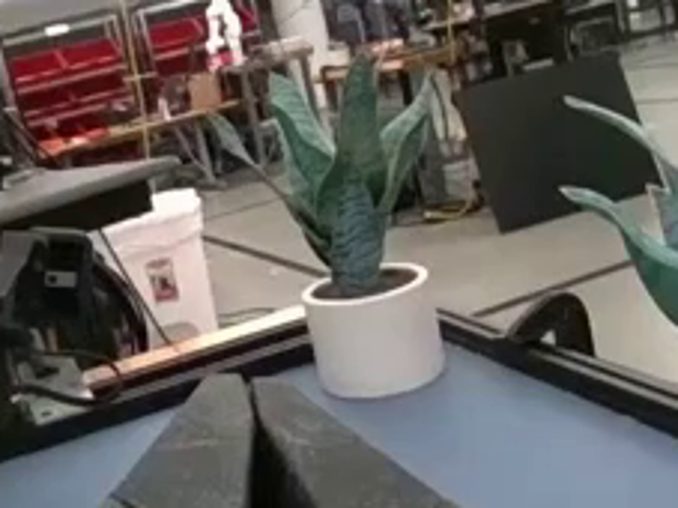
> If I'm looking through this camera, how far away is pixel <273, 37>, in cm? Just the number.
462.4
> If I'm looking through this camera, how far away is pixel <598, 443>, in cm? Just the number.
65.5
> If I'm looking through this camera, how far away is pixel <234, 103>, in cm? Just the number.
460.7
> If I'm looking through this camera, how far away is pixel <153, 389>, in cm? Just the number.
82.4
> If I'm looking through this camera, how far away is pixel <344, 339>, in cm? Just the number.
76.8
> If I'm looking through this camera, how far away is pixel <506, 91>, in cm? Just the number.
359.1
